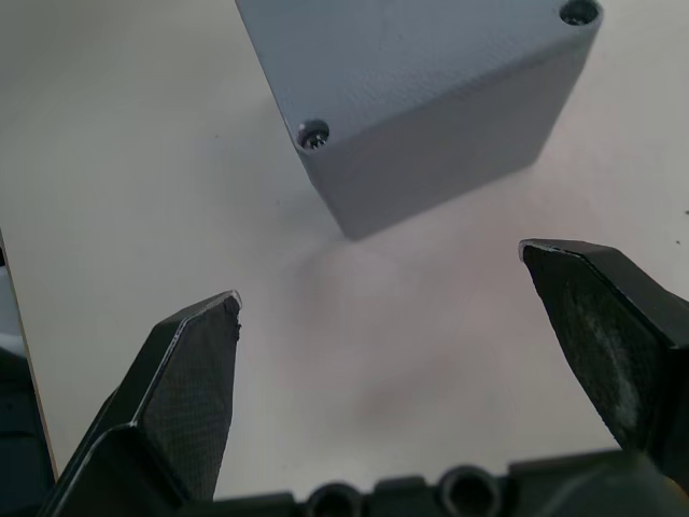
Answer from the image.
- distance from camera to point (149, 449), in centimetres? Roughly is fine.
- 6 cm
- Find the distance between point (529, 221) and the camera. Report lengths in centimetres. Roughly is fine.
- 13 cm
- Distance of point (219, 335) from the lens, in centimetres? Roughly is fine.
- 9 cm
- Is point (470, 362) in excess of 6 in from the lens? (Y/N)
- N
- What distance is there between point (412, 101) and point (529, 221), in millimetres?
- 66 mm
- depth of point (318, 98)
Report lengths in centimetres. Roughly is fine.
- 9 cm
